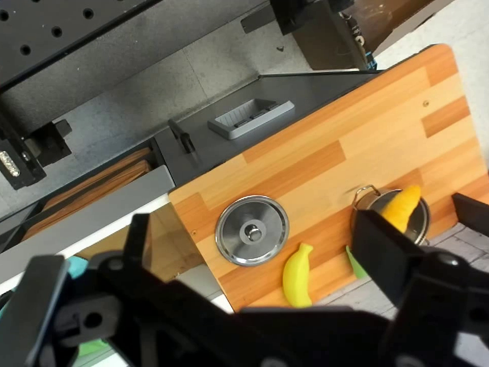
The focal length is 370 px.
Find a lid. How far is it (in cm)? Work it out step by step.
Location: (252, 230)
Edge pixels: (215, 230), (288, 230)
Span in the image = 288 - 215 = 73 px
Actual span ~ 9.3 cm
Distance from the camera = focal length * actual span / span in the image = 370 * 9.3 / 73 = 47.1 cm
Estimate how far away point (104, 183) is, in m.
0.729
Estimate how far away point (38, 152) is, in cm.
28.0
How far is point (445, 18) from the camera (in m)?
0.977
